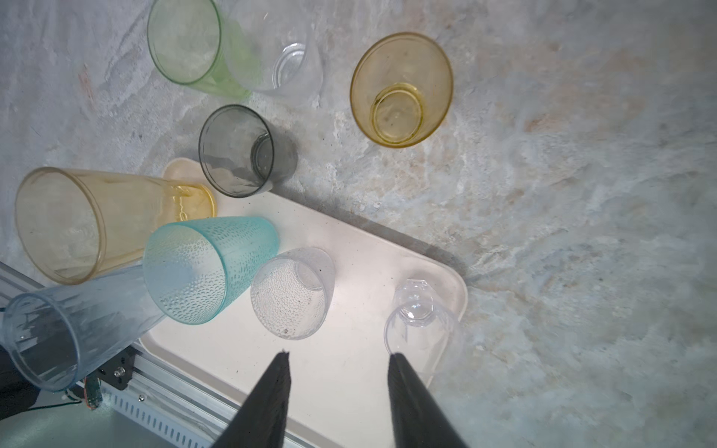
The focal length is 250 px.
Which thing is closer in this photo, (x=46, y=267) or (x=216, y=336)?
(x=46, y=267)

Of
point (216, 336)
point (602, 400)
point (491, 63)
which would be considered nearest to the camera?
point (491, 63)

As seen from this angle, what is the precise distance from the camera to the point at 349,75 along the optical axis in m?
0.271

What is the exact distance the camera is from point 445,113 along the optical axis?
18.4 cm

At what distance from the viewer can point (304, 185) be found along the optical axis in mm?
297

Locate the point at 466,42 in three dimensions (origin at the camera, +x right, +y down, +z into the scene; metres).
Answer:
(0.120, -0.165, 0.244)

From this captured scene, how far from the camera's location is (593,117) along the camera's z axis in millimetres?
230

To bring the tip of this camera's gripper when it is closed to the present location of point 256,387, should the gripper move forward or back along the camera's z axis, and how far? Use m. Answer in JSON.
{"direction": "back", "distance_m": 0.020}

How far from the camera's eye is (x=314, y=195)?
0.971ft

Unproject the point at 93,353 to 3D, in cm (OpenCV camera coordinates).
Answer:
(-21.5, 10.4, 21.7)

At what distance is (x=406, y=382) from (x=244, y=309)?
30.4 centimetres

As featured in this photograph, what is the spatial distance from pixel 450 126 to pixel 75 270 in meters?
0.343

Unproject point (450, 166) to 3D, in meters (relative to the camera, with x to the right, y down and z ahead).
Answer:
(0.112, -0.056, 0.261)

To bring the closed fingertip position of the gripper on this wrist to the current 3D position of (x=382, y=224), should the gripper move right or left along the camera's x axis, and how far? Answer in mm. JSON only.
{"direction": "right", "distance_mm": 43}

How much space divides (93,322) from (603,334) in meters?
0.481

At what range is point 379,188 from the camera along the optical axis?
27.9cm

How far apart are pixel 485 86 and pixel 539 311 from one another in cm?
22.2

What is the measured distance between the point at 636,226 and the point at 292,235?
0.344 meters

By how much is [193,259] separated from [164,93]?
0.792ft

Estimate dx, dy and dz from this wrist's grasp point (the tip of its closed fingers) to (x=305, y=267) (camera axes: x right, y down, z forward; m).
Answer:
(-0.033, -0.015, 0.124)

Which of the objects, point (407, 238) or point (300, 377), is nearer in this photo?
point (407, 238)

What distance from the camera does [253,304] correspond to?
0.772 ft

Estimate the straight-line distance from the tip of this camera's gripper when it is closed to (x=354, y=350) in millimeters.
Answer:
234

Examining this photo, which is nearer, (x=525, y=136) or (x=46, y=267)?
(x=46, y=267)

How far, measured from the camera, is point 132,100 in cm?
32.8

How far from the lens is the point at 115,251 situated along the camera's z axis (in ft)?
0.643

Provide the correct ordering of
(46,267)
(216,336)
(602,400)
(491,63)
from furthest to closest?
(216,336) → (602,400) → (491,63) → (46,267)
